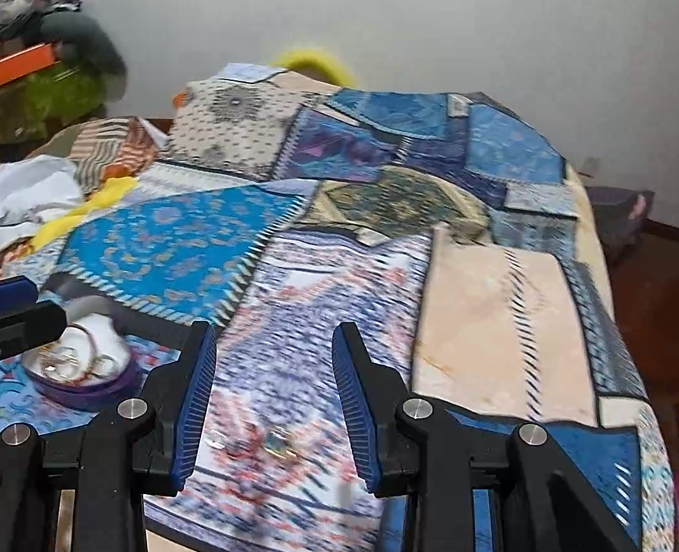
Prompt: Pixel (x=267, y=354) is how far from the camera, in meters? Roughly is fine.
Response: 0.26

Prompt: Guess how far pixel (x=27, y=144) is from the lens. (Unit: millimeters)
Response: 1230

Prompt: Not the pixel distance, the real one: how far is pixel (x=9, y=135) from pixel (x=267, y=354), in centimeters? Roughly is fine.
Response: 180

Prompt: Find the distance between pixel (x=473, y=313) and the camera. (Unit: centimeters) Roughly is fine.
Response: 33

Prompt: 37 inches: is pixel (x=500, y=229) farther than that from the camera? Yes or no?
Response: No

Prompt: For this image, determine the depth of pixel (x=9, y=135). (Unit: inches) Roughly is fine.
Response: 47

